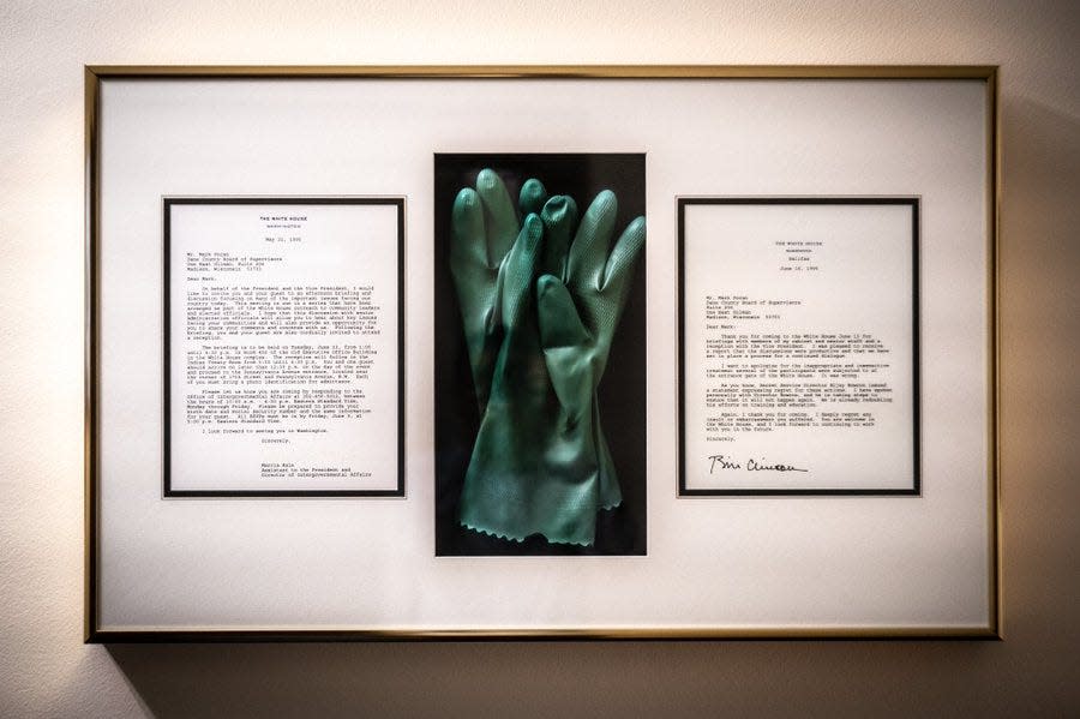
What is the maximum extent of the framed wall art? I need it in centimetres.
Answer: about 85.6 centimetres
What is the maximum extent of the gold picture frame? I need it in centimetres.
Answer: about 84.4 centimetres
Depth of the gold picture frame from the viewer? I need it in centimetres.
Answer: about 71.9 centimetres
